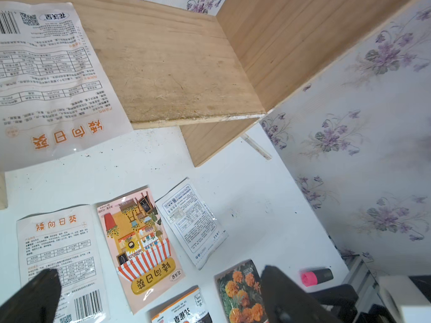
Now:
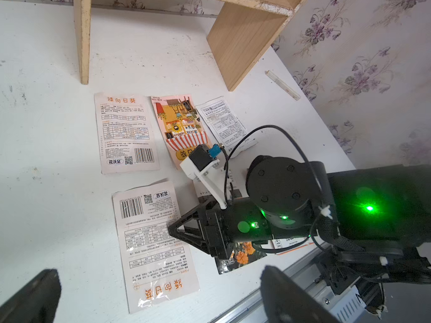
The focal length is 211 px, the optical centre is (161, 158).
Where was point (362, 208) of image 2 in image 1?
moved
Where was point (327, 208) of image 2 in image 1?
moved
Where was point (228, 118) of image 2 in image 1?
[194, 209]
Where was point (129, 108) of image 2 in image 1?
[67, 233]
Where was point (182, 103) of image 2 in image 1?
[139, 203]
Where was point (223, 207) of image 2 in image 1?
moved
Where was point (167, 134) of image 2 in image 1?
[120, 257]
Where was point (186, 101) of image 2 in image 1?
[144, 198]
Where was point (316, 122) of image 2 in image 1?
[287, 184]
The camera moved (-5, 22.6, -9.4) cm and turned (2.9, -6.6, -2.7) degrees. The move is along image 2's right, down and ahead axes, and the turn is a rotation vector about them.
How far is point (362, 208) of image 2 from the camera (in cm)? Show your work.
Match in image 1: it moved, so can't triangulate
Depth by eye ≈ 19.7 cm
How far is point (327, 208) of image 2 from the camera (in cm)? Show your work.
Match in image 1: it moved, so can't triangulate
Depth by eye ≈ 18.7 cm
